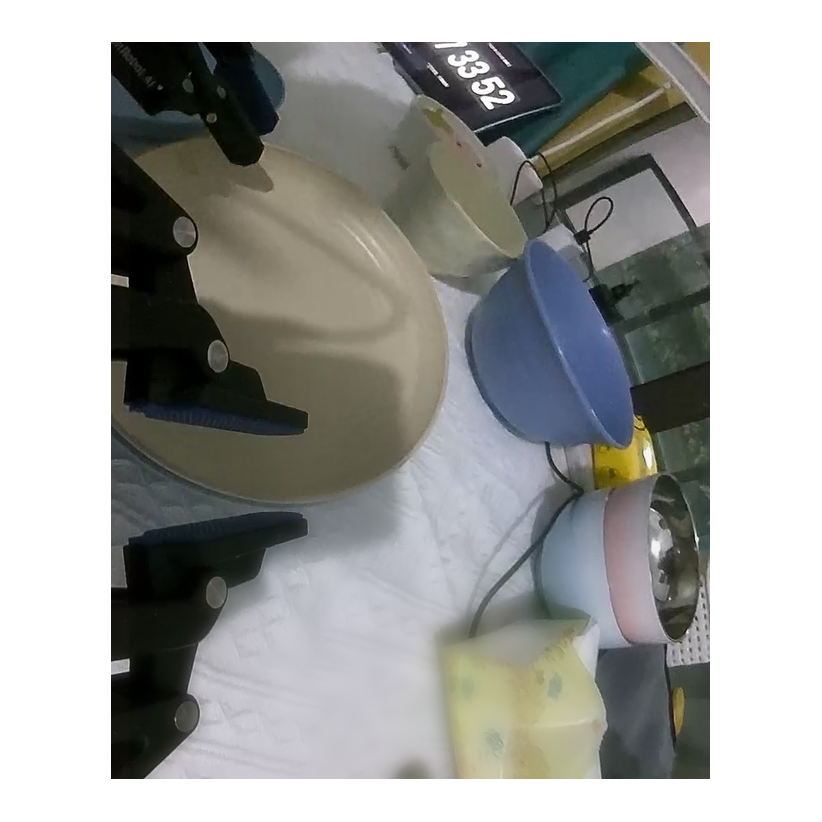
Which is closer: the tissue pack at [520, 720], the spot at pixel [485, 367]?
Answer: the tissue pack at [520, 720]
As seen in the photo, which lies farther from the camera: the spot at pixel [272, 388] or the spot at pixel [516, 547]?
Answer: the spot at pixel [516, 547]
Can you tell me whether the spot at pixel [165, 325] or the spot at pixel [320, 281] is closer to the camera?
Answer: the spot at pixel [165, 325]
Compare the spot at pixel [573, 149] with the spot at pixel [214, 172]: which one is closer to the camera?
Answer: the spot at pixel [214, 172]
